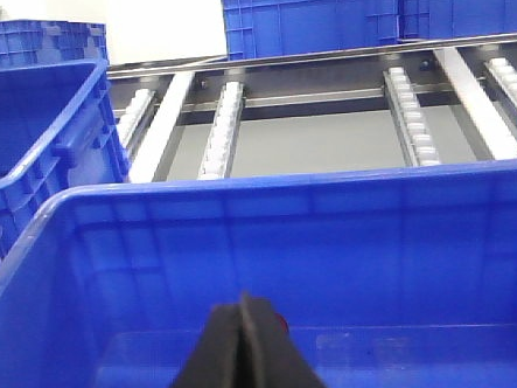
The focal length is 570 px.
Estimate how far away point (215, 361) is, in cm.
8.9
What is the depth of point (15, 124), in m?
0.801
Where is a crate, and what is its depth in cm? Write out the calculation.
Location: (348, 14)
Edge pixels: (225, 30), (395, 10)
Apparent size = √((395 - 225)² + (30 - 10)²) = 171 px
Physical size ≈ 39.1 cm
Distance from the camera = focal length × physical size / apparent size = 570 × 39.1 / 171 = 130.3 cm
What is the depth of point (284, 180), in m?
0.439
